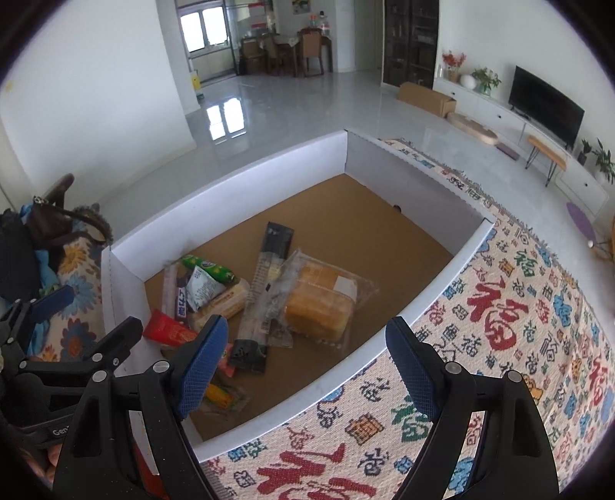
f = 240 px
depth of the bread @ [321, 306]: 0.239 meters
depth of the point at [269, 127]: 1.823 meters
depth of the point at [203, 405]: 0.223 meters
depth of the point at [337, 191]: 0.430 meters
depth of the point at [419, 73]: 1.989 meters
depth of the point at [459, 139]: 1.634 meters
